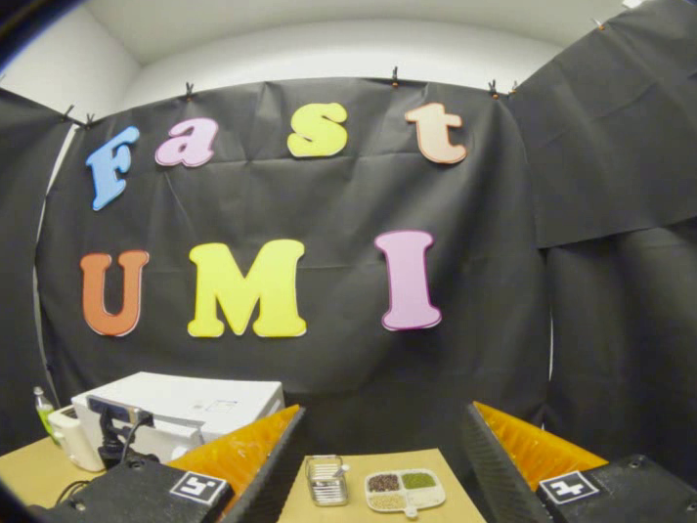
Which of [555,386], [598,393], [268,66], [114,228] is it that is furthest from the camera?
[268,66]

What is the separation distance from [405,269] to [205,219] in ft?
1.95

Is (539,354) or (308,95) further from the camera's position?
(308,95)

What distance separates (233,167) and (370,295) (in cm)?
60.1

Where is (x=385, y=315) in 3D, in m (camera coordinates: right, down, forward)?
(0.095, 0.156, 0.787)

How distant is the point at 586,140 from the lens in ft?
1.95

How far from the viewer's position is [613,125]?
498 mm

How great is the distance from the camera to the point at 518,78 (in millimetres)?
1019

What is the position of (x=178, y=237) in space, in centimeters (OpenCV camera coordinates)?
(-50.8, -9.2, 83.5)

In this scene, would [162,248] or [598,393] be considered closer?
[598,393]

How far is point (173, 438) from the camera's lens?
382 mm

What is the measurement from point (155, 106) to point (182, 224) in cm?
61.8

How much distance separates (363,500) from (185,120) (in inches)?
53.19

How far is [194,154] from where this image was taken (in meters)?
0.88

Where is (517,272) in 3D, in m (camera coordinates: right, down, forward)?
(0.470, 0.027, 0.782)

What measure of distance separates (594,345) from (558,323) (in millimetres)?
148

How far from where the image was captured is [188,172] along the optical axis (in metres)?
0.88

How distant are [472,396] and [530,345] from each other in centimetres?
23.1

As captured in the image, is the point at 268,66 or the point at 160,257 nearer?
the point at 160,257

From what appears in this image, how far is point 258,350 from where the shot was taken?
780 millimetres

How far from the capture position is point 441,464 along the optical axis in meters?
0.57

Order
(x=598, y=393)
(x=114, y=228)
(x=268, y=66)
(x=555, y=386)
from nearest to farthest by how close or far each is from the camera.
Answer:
(x=598, y=393)
(x=555, y=386)
(x=114, y=228)
(x=268, y=66)

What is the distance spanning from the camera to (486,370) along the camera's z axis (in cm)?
74.7
